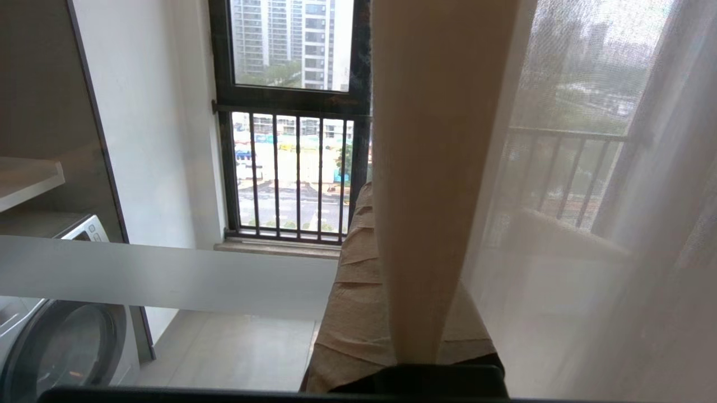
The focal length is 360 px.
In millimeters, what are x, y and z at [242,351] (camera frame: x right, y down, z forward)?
(-563, 671, 1715)

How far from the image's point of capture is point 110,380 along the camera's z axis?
1.31m

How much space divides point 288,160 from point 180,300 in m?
1.59

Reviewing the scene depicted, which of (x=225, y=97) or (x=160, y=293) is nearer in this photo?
(x=160, y=293)

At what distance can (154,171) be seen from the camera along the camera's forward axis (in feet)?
5.02

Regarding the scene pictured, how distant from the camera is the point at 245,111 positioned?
181.5 cm

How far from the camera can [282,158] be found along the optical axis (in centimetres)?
189.8

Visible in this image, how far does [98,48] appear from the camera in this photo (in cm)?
118.2

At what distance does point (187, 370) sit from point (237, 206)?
2.760 ft

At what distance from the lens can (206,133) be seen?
1764mm

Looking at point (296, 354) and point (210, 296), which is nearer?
point (210, 296)

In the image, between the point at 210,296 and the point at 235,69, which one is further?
the point at 235,69

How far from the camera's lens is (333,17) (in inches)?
66.12

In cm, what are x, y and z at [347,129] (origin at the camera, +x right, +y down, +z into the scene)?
(-7.0, -40.6, 183.2)

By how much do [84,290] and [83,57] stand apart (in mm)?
1141

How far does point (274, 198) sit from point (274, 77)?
633 millimetres

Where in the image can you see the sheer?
(588, 223)

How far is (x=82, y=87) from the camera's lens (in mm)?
1150
